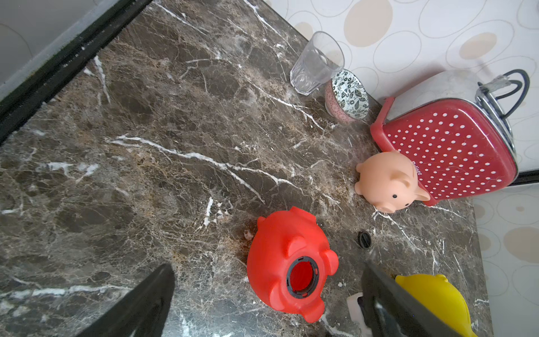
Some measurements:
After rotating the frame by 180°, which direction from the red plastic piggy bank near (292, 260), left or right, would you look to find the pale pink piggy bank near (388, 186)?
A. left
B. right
A
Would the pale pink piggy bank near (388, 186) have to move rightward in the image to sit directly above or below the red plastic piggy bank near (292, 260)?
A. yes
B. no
B
